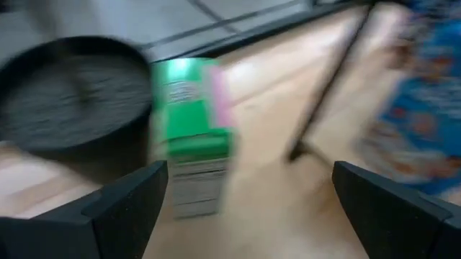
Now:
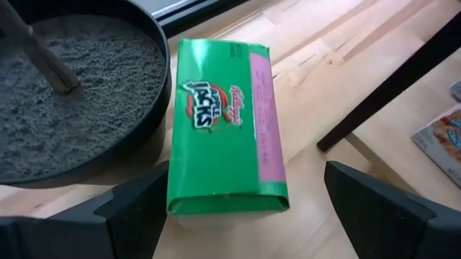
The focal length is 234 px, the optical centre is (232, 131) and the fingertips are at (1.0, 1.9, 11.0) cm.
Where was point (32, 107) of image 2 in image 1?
[55, 108]
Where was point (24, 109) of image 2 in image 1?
[48, 109]
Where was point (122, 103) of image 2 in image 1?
[123, 112]
